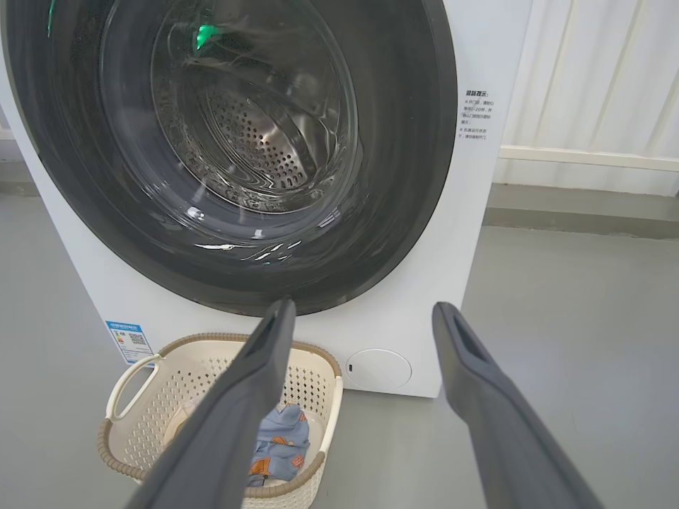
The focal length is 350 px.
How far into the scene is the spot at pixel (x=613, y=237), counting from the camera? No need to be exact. 112 centimetres
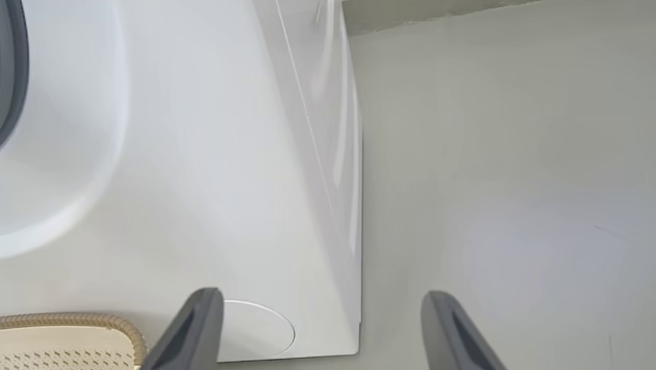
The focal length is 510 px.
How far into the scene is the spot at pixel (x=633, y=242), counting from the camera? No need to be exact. 55 centimetres
